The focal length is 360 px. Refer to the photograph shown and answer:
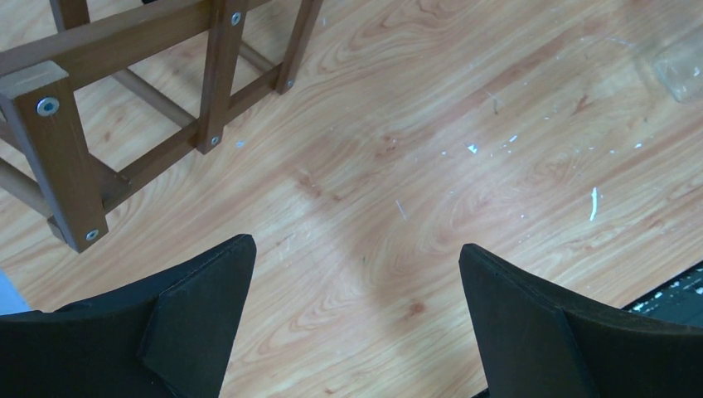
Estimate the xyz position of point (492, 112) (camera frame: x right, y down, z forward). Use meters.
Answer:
(0.134, -0.089, 0.353)

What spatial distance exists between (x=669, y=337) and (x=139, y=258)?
422 millimetres

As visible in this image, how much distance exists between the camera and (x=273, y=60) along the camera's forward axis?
351mm

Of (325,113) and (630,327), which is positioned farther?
(325,113)

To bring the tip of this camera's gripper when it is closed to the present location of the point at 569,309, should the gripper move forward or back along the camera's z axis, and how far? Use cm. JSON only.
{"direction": "back", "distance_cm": 7.1}

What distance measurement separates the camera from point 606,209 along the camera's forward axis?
0.360 metres

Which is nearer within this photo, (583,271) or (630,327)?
(630,327)

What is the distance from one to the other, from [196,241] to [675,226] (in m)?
0.491

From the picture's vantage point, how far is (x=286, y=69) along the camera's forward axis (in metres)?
0.322

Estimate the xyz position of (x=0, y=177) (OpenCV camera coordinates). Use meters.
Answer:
(-0.193, -0.014, 0.191)

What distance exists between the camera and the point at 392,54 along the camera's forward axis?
34.9cm

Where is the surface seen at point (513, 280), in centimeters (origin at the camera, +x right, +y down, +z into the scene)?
(4.4, 2.2, 10.0)

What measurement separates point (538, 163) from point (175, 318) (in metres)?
0.359

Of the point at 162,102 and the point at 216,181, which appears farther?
the point at 216,181

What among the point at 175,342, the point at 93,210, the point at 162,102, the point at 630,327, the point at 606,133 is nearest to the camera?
the point at 630,327

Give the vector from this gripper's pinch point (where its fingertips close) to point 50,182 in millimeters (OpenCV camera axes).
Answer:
(-130, -27, 0)

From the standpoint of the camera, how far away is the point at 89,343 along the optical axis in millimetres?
58

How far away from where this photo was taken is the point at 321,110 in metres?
0.355

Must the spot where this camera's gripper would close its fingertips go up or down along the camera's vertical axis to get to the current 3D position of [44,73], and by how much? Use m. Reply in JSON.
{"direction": "up", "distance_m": 0.063}

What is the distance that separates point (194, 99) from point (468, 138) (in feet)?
0.907

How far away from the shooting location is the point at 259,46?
0.350 metres

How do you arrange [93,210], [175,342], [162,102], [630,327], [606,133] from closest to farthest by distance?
[630,327] < [175,342] < [93,210] < [162,102] < [606,133]

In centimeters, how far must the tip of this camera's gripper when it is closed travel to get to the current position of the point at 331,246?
22.1

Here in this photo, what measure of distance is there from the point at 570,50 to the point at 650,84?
0.086 metres

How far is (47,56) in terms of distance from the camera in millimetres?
126

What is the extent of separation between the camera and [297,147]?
1.176 ft

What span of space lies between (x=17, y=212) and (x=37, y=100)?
0.348 m
